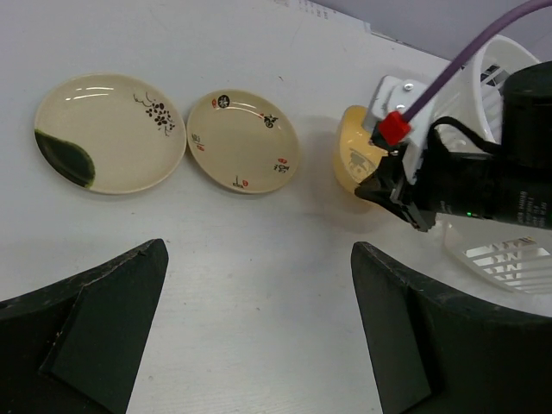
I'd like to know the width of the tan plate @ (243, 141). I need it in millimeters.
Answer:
Approx. 154 millimetres
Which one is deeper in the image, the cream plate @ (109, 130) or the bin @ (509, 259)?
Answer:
The bin
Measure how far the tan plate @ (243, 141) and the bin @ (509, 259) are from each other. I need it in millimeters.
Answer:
Approx. 396 millimetres
